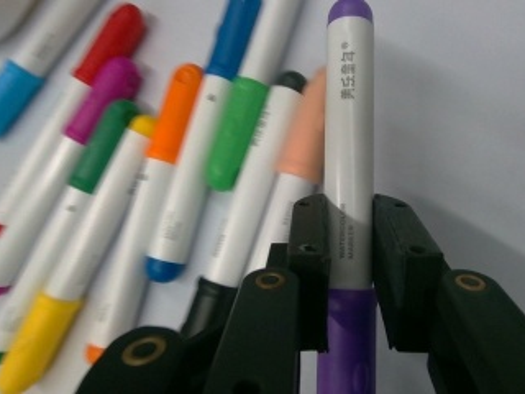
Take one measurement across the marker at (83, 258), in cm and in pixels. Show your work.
Real span ≈ 1.6 cm
Edge pixels: (66, 249), (96, 265)
Span in the image = sqrt((96 - 66)^2 + (265 - 249)^2) = 34 px
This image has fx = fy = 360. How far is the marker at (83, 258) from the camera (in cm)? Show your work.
Distance = focal length * real span / span in the image = 360 * 1.6 / 34 = 16.9 cm
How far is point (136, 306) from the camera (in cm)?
15.7
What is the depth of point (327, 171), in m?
0.099
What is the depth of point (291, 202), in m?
0.133
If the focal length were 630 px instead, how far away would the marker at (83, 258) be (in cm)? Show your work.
Distance = focal length * real span / span in the image = 630 * 1.6 / 34 = 29.6 cm
